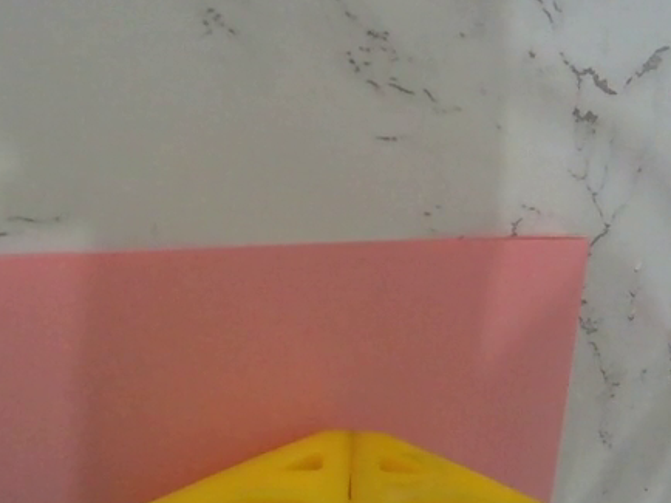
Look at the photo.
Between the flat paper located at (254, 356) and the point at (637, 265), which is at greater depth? The point at (637, 265)
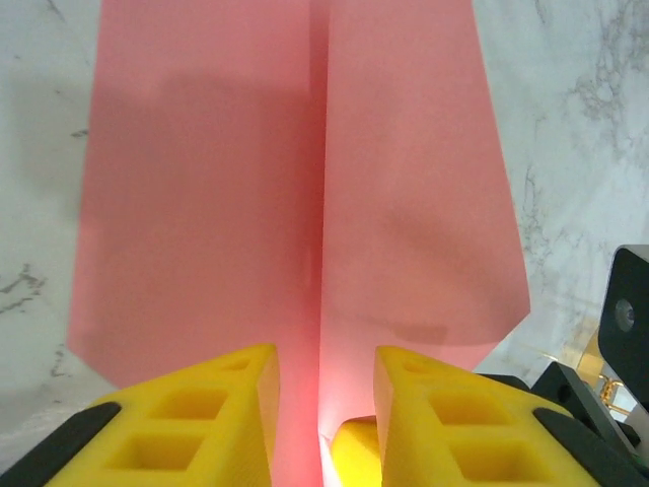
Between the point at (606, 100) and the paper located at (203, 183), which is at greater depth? The point at (606, 100)
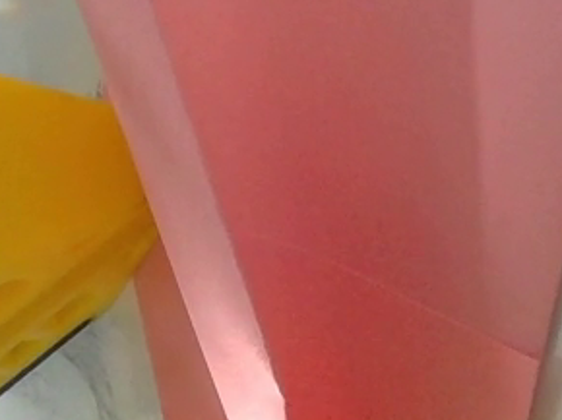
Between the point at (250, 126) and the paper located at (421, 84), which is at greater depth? The point at (250, 126)
